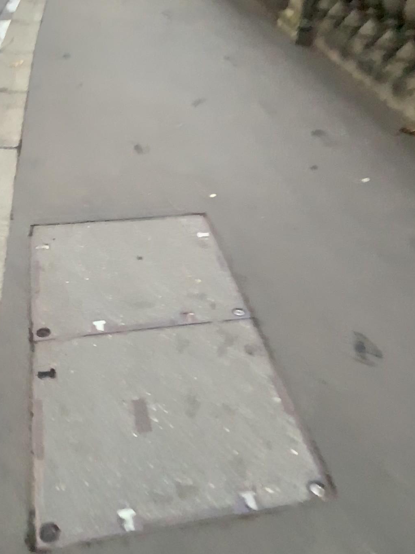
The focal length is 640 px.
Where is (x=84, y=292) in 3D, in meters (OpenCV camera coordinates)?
(-0.42, 0.05, 2.22)

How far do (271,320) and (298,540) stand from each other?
0.79m

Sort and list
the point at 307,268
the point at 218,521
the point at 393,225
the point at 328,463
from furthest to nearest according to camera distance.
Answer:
the point at 393,225, the point at 307,268, the point at 328,463, the point at 218,521

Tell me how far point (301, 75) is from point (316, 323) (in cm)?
261

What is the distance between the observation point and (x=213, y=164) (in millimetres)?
3104

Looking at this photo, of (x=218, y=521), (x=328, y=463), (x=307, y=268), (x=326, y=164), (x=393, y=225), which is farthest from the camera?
(x=326, y=164)

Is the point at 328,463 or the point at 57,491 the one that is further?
the point at 328,463

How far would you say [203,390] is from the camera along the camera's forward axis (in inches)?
74.4

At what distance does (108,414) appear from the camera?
5.88ft

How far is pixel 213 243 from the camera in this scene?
2531 mm

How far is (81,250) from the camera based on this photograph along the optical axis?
244 cm

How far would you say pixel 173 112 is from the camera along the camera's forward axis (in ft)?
11.8

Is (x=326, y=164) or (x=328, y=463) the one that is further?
(x=326, y=164)

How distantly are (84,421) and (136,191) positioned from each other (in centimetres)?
132

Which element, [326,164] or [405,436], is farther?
[326,164]

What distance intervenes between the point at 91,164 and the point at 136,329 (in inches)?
47.7

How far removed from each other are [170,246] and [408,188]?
1.23m

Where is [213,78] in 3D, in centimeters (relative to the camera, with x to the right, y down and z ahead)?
(4, -128, 410)

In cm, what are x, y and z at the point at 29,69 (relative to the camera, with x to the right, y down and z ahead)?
(-115, -134, 406)

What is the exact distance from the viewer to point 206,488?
5.35ft

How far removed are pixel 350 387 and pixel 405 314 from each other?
0.44 metres

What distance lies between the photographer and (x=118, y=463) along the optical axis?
1666mm

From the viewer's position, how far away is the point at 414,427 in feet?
5.97
